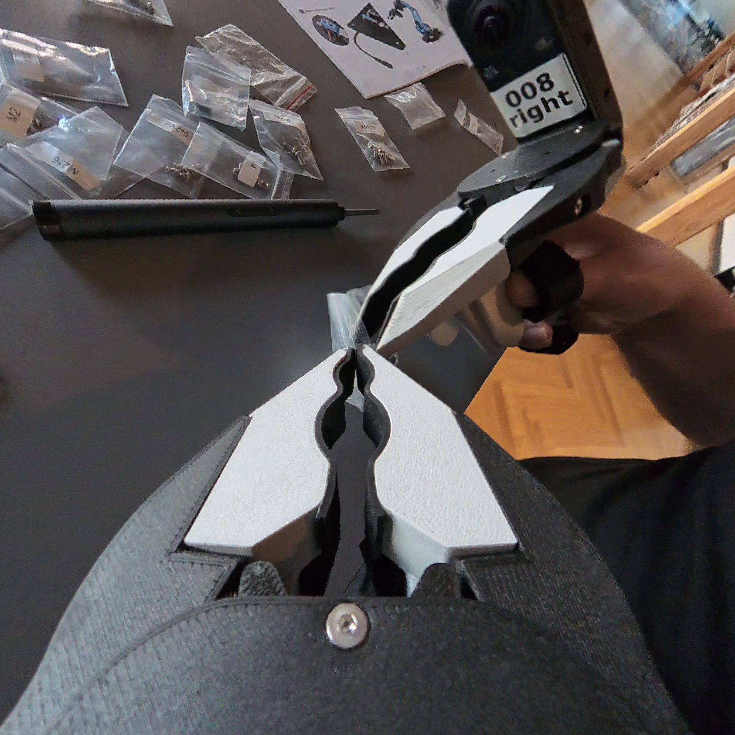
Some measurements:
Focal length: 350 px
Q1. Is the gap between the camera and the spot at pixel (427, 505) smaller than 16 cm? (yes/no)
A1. yes

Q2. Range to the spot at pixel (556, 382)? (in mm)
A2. ~2029 mm

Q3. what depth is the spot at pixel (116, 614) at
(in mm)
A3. ~52 mm

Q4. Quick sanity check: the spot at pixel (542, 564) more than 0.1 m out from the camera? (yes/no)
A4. no

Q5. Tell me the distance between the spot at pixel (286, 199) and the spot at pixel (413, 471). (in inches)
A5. ~8.3 in

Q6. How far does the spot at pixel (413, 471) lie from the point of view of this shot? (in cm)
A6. ~7.9 cm

